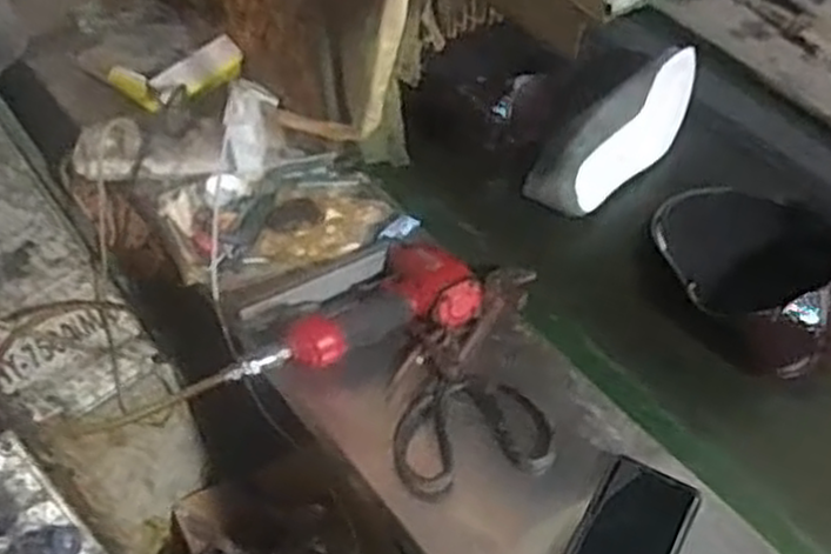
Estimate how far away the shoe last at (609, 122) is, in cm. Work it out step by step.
Edge pixels: (522, 195), (696, 59)
Real size ≈ 25.0 cm
Size in the image = √((696 − 522)² + (195 − 59)²) = 221 px
Focal length ≈ 900 px
Distance = focal length × real size ÷ size in the image = 900 × 25.0 ÷ 221 = 101.8 cm
